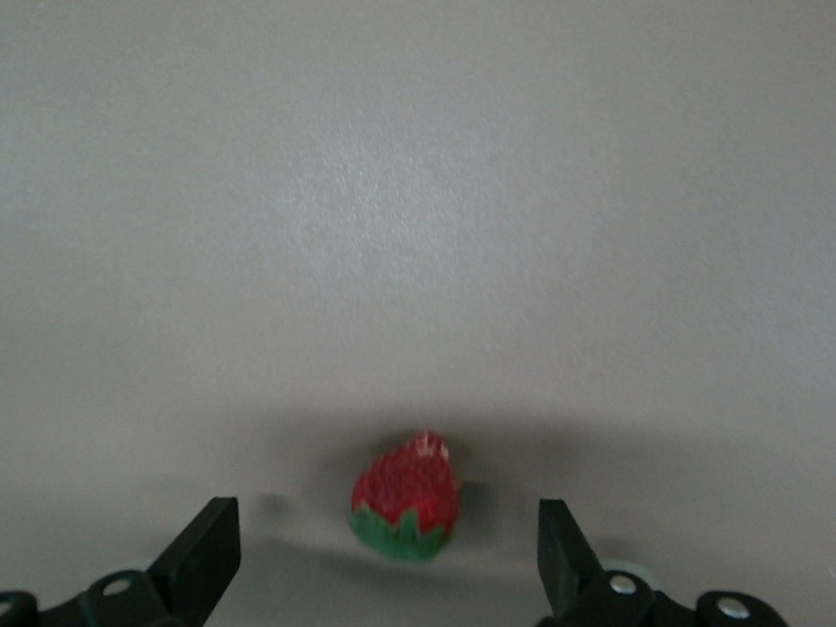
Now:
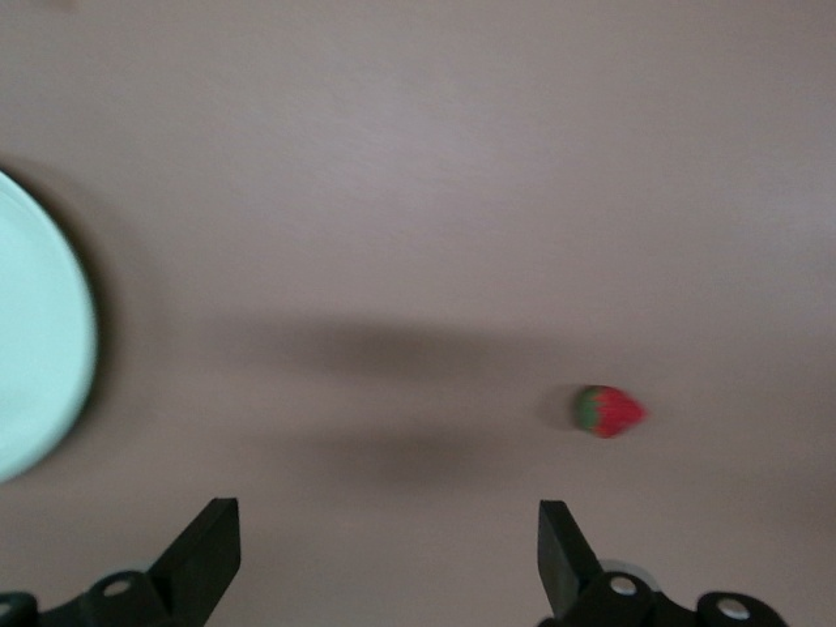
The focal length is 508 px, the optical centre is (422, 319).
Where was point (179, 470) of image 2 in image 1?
out of view
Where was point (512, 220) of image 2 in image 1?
[266, 27]
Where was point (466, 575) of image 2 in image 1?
out of view
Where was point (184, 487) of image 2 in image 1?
out of view
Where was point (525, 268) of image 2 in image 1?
[286, 112]
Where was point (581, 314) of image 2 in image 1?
[390, 202]
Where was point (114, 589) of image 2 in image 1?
on the gripper
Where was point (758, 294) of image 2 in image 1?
[746, 183]
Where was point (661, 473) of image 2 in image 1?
hidden
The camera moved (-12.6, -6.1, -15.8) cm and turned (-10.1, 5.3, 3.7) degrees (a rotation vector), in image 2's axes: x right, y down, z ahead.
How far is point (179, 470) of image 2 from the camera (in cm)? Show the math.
Same point in image 1: out of view, so can't triangulate
Depth by eye ≈ 31.3 cm
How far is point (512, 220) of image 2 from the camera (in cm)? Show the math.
Same point in image 1: (266, 27)
Lens distortion: small
With the camera's turn undone = (266, 27) rotated by (10.1, -5.3, -3.7) degrees = (163, -107)
Disparity in x = 163 - 512 = -349 px
Pixels from centre = 163 - 422 = -259 px
Depth = (focal length · move right - pixels from centre · move ahead) / disparity = (508 · (-12.6) - (-259) · (-15.8)) / (-349) = (-6400.8 - 4092.2) / (-349) = -10493 / (-349) = 30.1 cm
